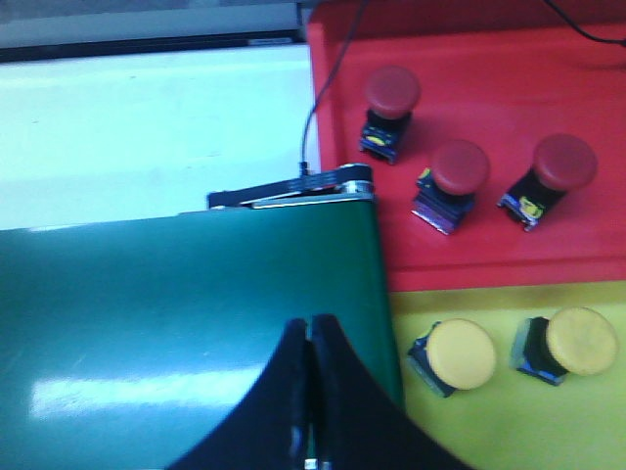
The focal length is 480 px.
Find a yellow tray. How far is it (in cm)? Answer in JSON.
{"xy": [515, 423], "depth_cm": 32.4}
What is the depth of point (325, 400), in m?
0.08
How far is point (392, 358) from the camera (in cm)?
27.7
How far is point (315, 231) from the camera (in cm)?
30.2
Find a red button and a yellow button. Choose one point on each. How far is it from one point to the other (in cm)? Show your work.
Red button: at (392, 88), depth ≈ 32.9 cm
Yellow button: at (460, 348), depth ≈ 26.8 cm
Gap across the image ≈ 16.3 cm
Depth gap = 32.9 − 26.8 = 6.1 cm
Distance = √(gap across the image² + depth gap²) = √(16.3² + 6.1²) = 17.4 cm
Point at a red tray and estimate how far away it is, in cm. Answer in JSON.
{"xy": [503, 88], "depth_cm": 41.6}
